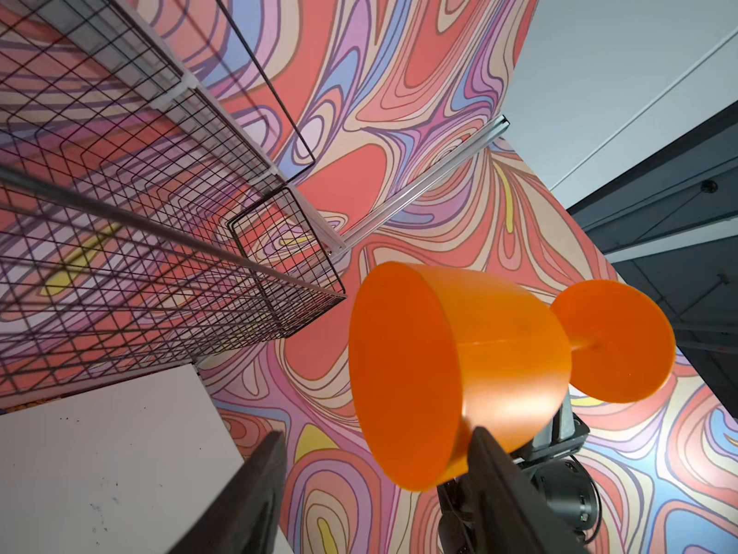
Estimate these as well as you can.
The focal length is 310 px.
[INFO] the point at (287, 347) distance from lens: 79.5 cm
[INFO] measured depth of the point at (150, 180): 31.6 cm
[INFO] the point at (153, 453) z-depth: 54.3 cm
[INFO] depth diff the point at (352, 508) - the point at (485, 504): 66.2 cm
[INFO] range to the point at (544, 383): 11.8 cm
[INFO] sensor-to-point at (701, 231) distance: 165.9 cm
[INFO] Euclidean distance the point at (701, 231) to the point at (485, 504): 240.2 cm
